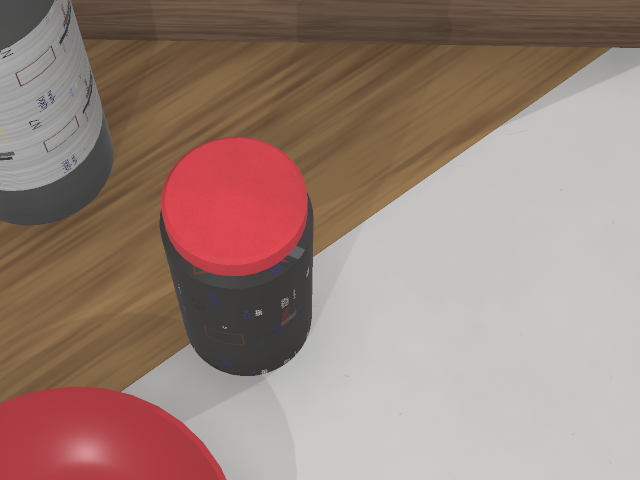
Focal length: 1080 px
How far is the spot at pixel (x=278, y=158) located from the jar at pixel (x=240, y=253)? [cm] Tell me briefly.
4.9 centimeters
What's the distance from my viewpoint to the jar at pixel (x=240, y=253)? [cm] Tell me briefly.
44.8 centimeters from the camera.
is the spot at pixel (x=289, y=306) more distant from the lens than the spot at pixel (x=326, y=221)
Return a boolean.
false
Say the depth of the spot at pixel (x=404, y=81). [cm] Answer in a sentence.
The depth is 65.5 centimeters.
For the spot at pixel (x=146, y=14) and the spot at pixel (x=3, y=20), whose distance to the camera is larger? Answer in a sentence.
That would be the spot at pixel (x=146, y=14).
What is the distance between the camera and the spot at pixel (x=278, y=158)? [cm] Answer in a sentence.
I'd say 46.9 centimeters.
Work out how far the spot at pixel (x=317, y=250) is from the camera's viewpoint. [cm] Answer in a sentence.
It's 60.3 centimeters away.
Compute the norm of the vector from the spot at pixel (x=146, y=14) to the spot at pixel (x=317, y=250). [cm] Tell me briefly.
About 17.9 centimeters.
